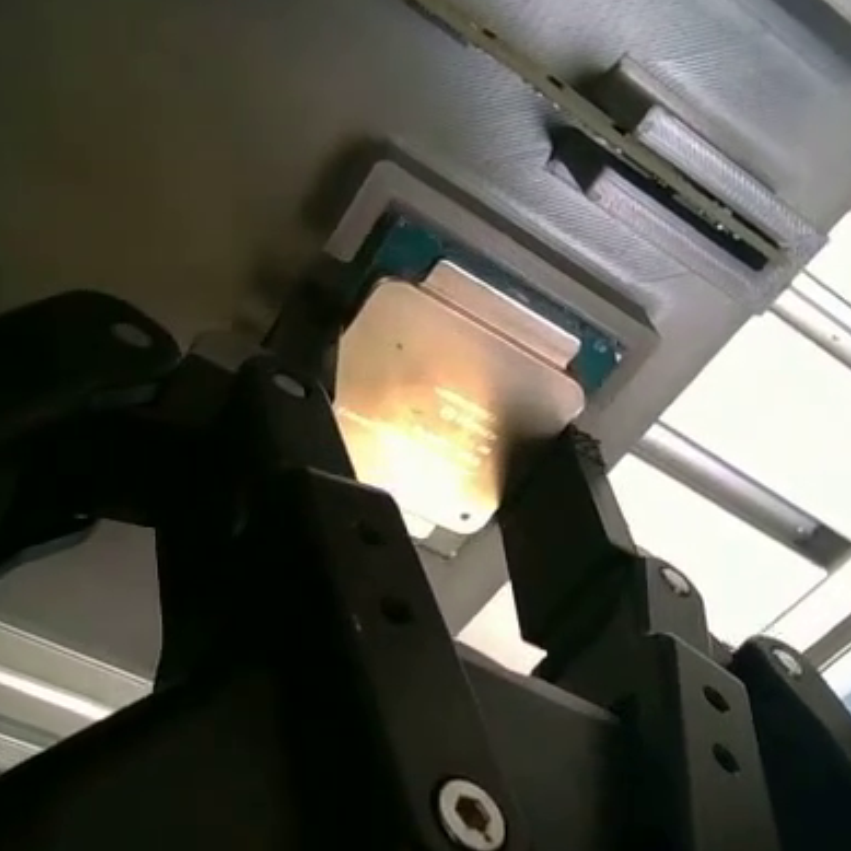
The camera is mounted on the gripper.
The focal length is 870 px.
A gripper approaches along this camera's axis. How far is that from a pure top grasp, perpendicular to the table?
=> Approx. 33 degrees.
